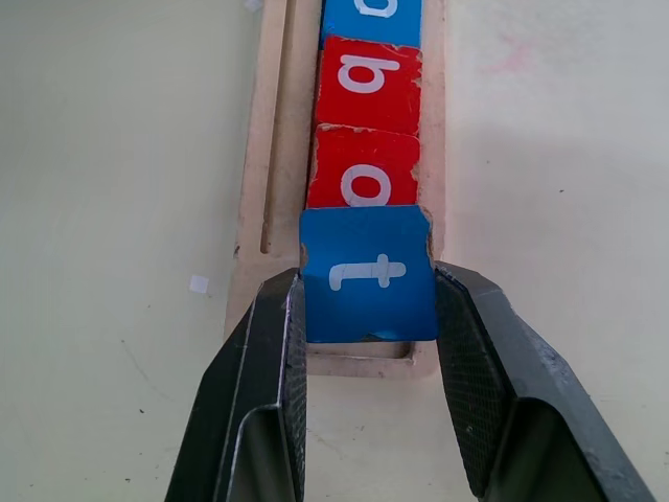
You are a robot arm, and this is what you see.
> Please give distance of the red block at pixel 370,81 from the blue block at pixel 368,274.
roughly 6.3 cm
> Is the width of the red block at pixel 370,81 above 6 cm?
no
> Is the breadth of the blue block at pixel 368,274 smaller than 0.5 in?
no
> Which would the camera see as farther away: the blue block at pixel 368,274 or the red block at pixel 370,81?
the red block
